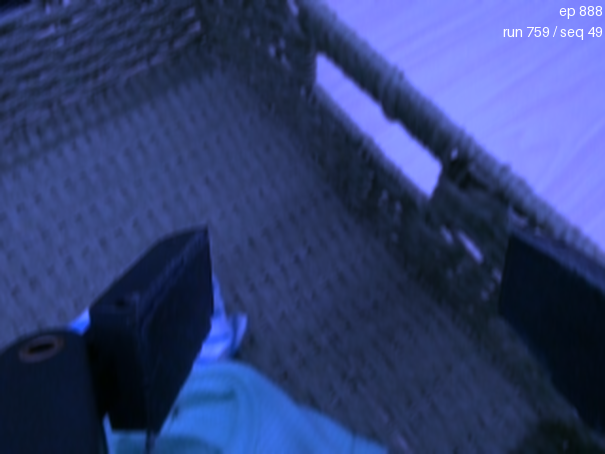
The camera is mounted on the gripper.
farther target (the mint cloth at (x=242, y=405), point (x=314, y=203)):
Point (x=314, y=203)
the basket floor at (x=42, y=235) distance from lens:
25.0 cm
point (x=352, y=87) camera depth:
29.6 cm
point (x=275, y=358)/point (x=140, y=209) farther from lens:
Point (x=140, y=209)
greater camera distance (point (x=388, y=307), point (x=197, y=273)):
Point (x=388, y=307)
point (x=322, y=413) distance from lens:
20.0 cm
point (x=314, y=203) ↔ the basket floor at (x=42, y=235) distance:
16.3 cm
